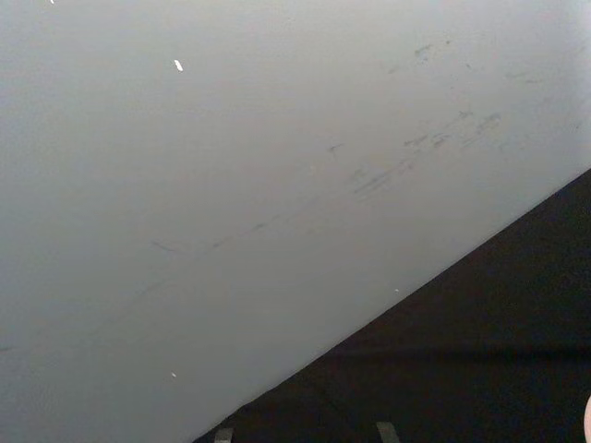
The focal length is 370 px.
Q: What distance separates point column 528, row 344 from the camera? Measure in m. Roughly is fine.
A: ~0.27 meters
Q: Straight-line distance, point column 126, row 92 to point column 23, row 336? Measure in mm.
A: ~248 millimeters
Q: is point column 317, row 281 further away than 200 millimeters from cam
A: yes
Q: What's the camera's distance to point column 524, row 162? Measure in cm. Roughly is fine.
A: ~41 centimeters
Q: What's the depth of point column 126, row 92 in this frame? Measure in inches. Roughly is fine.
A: ~13 inches
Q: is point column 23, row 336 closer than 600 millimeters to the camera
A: yes
